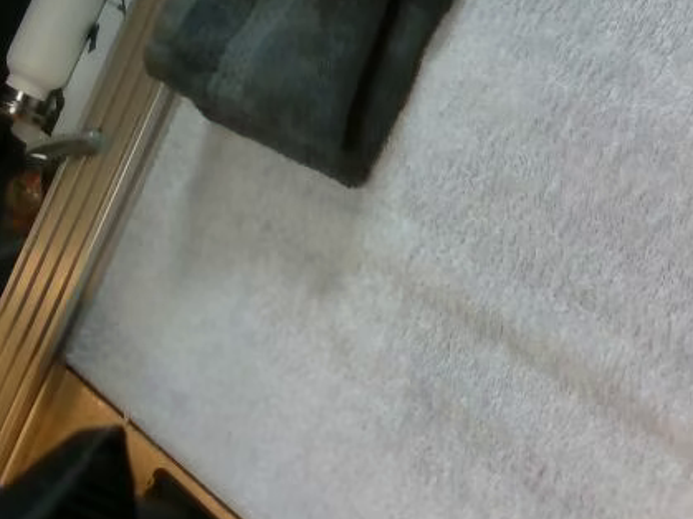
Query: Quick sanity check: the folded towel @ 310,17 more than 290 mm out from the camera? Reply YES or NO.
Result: YES
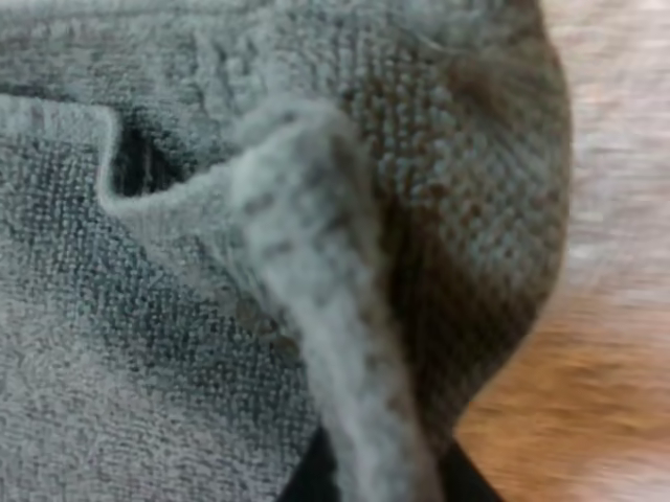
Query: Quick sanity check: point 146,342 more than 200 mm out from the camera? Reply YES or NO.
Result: NO
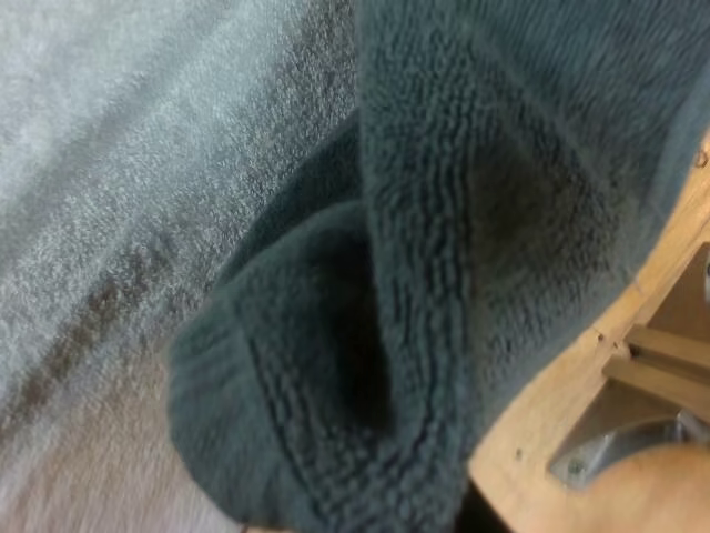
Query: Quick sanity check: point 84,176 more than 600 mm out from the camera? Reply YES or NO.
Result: NO
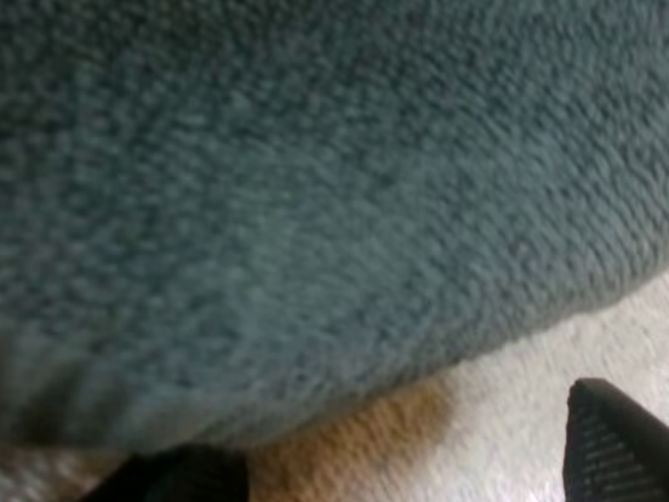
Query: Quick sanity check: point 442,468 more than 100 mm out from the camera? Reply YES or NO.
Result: YES
